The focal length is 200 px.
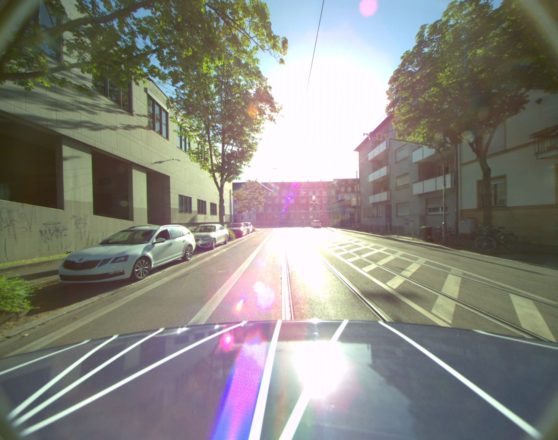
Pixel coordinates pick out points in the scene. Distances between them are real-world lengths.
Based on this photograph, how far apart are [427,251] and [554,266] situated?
3906 mm

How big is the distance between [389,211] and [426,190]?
7.24 meters

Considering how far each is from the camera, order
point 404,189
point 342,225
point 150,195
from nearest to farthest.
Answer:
point 150,195, point 404,189, point 342,225

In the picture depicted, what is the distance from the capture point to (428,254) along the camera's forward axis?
9228mm

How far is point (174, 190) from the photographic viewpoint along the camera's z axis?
54.9 feet

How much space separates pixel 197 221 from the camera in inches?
833

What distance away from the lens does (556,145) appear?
8521mm

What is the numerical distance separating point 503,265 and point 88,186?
59.0ft

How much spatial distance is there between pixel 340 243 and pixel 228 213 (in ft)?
78.4

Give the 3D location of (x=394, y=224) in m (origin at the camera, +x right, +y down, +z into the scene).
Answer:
(12.36, 0.25, 21.17)

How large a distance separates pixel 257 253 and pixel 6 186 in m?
15.4

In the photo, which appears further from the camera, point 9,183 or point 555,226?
point 9,183

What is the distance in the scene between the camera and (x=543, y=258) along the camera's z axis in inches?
306

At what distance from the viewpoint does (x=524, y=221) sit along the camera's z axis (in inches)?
384

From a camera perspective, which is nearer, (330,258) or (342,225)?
(330,258)

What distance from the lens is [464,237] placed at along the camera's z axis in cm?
1261

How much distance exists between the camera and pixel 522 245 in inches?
389

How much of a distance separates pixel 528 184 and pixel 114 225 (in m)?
21.6

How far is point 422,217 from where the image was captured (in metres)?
16.8

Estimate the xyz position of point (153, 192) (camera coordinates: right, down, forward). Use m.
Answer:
(-10.60, -2.47, 16.44)

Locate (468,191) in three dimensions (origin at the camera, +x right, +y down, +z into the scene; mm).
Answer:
(12184, -1973, 12688)

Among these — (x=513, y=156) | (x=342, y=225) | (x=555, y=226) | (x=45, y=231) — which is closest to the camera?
(x=45, y=231)
